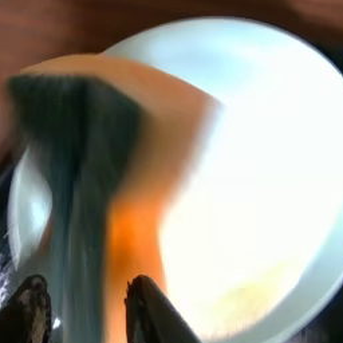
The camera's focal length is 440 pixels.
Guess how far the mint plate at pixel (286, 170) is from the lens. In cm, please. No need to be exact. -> 24 cm
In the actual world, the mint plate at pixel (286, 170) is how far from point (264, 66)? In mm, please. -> 57 mm
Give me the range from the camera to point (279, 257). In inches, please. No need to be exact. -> 10 in
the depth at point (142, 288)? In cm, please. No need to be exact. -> 9 cm
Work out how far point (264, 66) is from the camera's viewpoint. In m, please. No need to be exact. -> 0.22 m
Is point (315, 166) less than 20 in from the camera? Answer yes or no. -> yes
